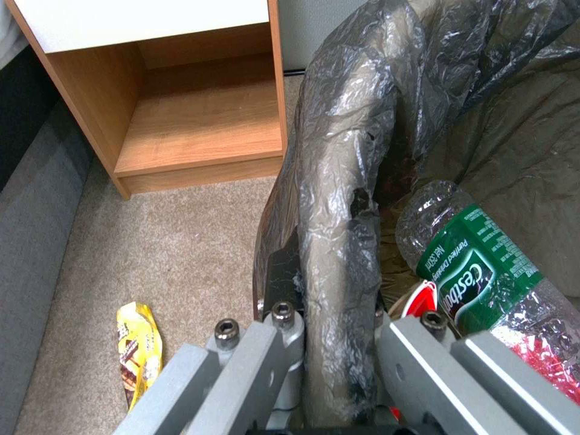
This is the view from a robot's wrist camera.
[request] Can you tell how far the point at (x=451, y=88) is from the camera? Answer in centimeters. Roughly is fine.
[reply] Roughly 14 cm from the viewpoint.
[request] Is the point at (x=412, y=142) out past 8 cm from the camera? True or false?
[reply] true
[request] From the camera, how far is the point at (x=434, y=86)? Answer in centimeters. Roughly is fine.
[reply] Looks like 13 cm.
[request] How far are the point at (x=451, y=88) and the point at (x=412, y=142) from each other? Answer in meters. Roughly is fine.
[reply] 0.03 m or so.
